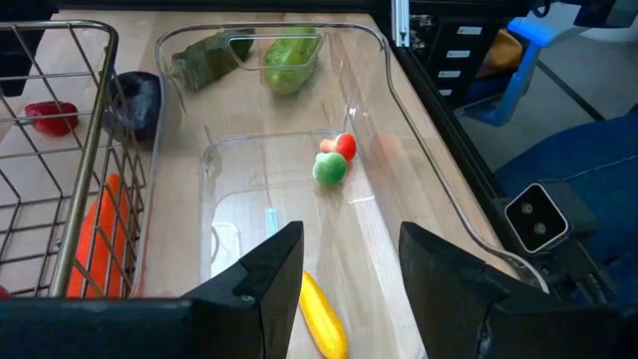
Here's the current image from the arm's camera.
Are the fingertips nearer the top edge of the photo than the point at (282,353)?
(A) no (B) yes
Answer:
(B) yes
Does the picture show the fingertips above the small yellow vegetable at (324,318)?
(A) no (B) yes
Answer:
(B) yes
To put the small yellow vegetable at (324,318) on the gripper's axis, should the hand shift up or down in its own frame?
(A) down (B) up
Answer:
(A) down
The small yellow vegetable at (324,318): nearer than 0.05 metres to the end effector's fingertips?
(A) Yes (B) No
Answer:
(B) No
